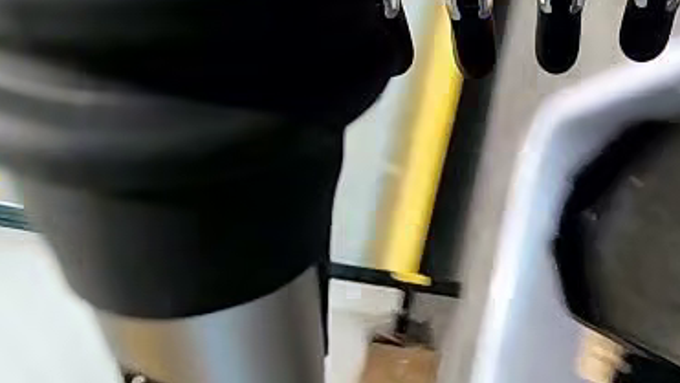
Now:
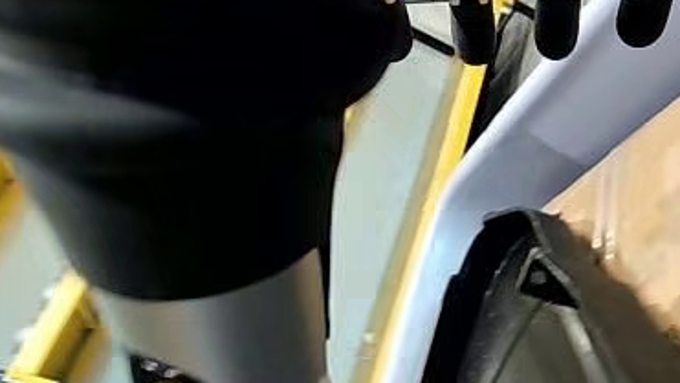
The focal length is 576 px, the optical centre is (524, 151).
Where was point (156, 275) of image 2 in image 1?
on the gripper
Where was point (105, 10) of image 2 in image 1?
on the gripper
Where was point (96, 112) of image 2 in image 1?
on the gripper
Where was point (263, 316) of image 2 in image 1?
on the gripper
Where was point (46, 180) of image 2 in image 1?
on the gripper
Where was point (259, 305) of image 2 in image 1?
on the gripper
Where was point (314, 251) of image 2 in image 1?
on the gripper
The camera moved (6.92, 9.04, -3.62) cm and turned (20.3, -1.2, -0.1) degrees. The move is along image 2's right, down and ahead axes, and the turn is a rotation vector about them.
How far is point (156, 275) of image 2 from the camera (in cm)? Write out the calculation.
In image 1: it moves with the camera, so can't triangulate
Depth ~ 6.2 cm
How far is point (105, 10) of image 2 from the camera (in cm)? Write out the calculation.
In image 1: it moves with the camera, so can't triangulate
Depth ~ 4.7 cm
